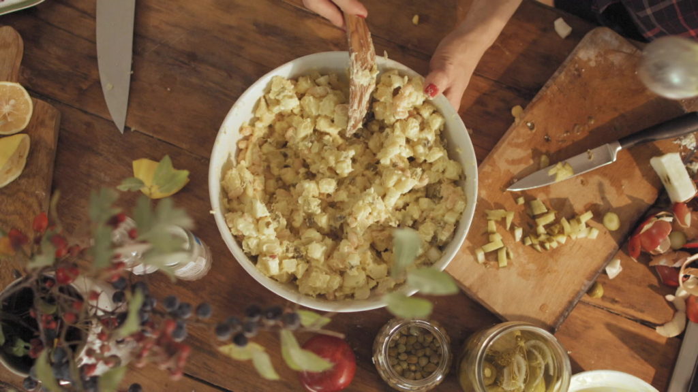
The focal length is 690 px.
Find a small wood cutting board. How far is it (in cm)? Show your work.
Location: (559, 136)
Edges: (503, 318), (631, 44)
Size in the image = sqrt((631 - 503)^2 + (318 - 44)^2) = 302 px
Real size: about 34.0 cm
Depth = focal length * real size / size in the image = 690 * 34.0 / 302 = 77.7 cm
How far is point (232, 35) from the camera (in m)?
0.788
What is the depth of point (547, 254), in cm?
76.7
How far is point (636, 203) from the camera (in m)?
0.777
